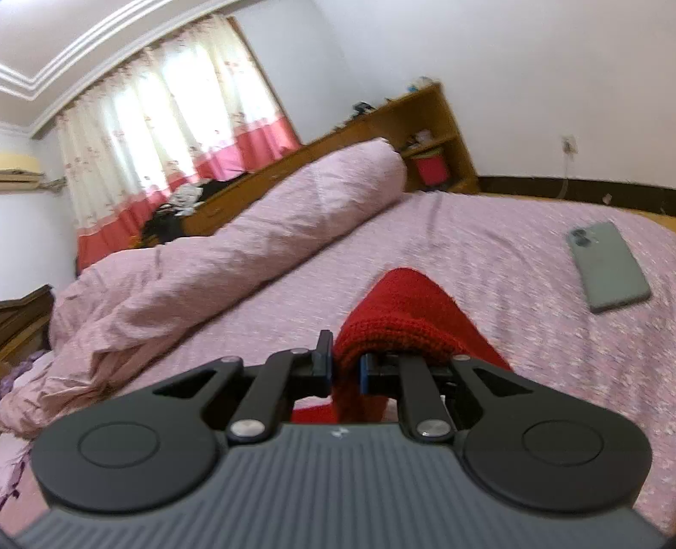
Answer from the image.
- What's the camera depth reading for the surface at (158, 67) in metres? Leave out the unit.
= 2.06
- is the surface at (539, 99) further away than 0.75 m from cam
(Y/N)
= Y.
- distance camera the surface at (205, 82)
Use metres. Leave out the unit.
= 2.24
- Guess how far the surface at (509, 208) is from the lens. Use metres. Leave out the unit.
= 0.50
